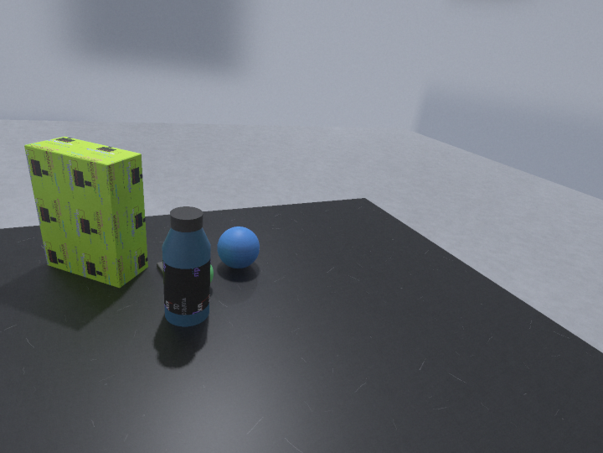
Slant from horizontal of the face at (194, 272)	90°
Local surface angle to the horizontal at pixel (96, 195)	90°
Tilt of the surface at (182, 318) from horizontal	89°
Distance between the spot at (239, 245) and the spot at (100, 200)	160 mm
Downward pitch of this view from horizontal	26°
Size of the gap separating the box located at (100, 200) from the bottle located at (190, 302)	66 mm
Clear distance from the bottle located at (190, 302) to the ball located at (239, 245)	60 mm
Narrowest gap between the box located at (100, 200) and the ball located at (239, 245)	84 mm
